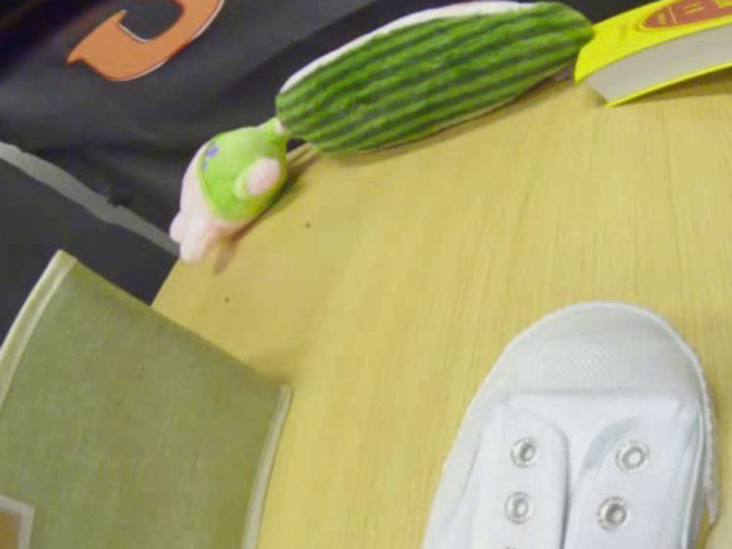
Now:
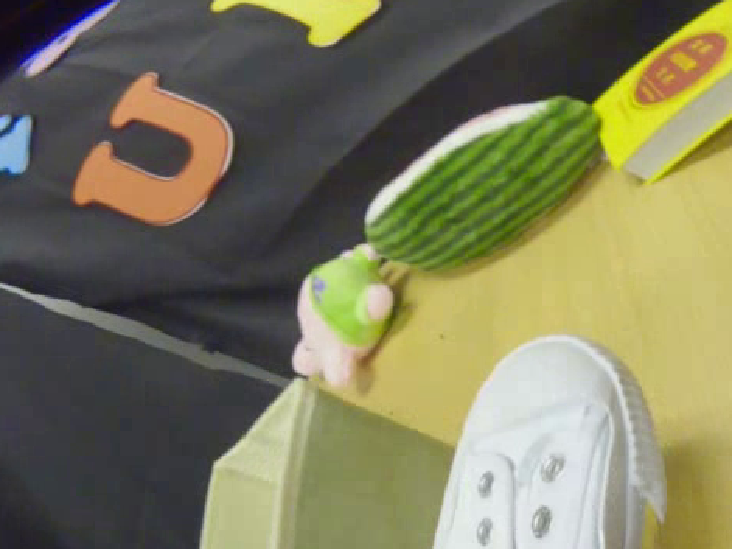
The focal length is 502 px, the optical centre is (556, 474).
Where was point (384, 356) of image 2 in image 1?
[251, 237]
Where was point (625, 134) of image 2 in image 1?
[607, 50]
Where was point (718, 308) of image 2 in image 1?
[613, 255]
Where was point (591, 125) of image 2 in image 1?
[576, 35]
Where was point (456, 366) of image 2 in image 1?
[295, 264]
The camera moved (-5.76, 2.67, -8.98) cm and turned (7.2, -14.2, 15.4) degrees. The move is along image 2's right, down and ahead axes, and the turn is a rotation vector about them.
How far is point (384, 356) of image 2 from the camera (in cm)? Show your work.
Same point in image 1: (251, 237)
Lens distortion: too large to triangulate
Depth: about 59.2 cm
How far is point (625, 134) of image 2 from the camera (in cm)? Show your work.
Same point in image 1: (607, 50)
Lens distortion: too large to triangulate
Depth: about 35.2 cm
